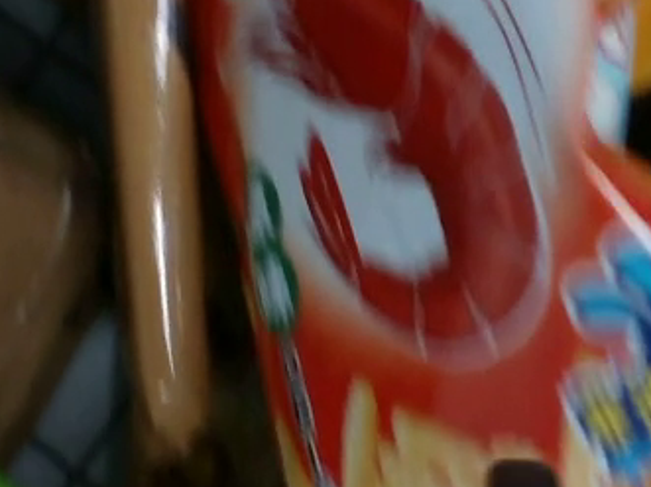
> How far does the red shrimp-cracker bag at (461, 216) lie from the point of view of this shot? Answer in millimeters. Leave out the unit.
216
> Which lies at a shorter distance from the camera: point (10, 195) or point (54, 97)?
point (10, 195)
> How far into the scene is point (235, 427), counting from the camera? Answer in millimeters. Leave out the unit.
307
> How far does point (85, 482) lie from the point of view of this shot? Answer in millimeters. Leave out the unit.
356
